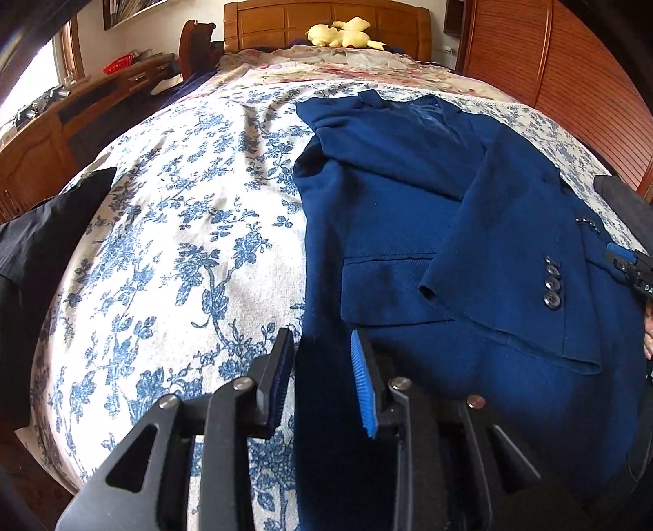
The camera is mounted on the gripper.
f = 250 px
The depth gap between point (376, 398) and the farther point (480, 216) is 101 millimetres.
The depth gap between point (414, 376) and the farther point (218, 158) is 163 millimetres.
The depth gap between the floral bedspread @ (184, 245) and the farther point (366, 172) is 58 millimetres.
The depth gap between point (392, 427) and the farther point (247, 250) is 114 millimetres.
